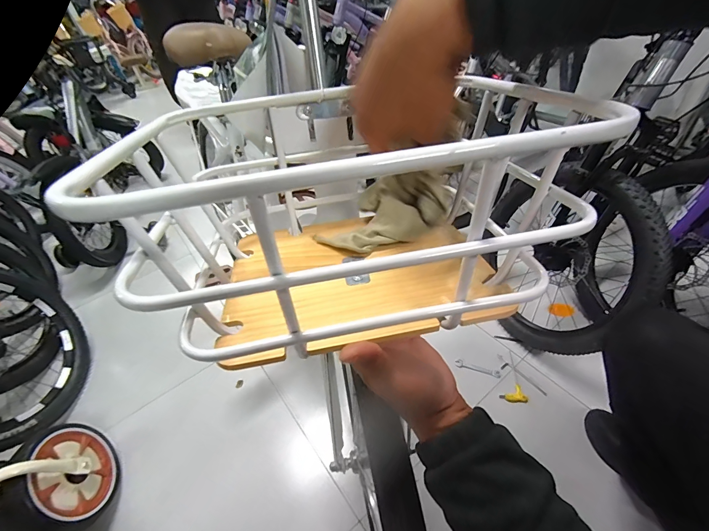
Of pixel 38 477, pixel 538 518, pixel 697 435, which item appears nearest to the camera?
pixel 538 518

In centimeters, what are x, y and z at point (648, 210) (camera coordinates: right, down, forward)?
(60.9, -11.5, 68.3)

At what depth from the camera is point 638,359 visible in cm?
50.2

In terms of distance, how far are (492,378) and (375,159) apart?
3.024 feet

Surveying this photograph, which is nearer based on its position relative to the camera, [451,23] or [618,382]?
[451,23]

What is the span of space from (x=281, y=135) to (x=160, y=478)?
927mm

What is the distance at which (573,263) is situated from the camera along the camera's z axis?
0.874 m

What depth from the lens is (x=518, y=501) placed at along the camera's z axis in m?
0.254

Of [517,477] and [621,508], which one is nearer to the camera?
[517,477]

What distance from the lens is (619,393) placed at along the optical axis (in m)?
0.538

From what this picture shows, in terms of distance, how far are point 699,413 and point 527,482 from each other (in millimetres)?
388

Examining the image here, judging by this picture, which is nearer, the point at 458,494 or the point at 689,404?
the point at 458,494

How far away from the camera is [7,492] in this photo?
647 millimetres

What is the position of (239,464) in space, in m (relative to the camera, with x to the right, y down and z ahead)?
(-0.304, 0.530, 0.875)

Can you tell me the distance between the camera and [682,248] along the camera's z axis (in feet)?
2.788

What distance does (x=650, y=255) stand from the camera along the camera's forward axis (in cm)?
67.1

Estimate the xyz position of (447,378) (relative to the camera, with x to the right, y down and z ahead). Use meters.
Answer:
(0.088, 0.107, 0.311)

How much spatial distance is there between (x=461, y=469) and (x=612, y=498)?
74.4 cm

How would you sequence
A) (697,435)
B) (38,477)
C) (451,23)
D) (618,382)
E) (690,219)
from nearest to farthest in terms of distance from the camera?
(451,23) < (697,435) < (618,382) < (38,477) < (690,219)

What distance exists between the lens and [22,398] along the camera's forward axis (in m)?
0.877

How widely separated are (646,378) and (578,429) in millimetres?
405

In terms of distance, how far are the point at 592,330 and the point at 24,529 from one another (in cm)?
126.3

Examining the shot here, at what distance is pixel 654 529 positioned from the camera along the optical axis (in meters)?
0.665
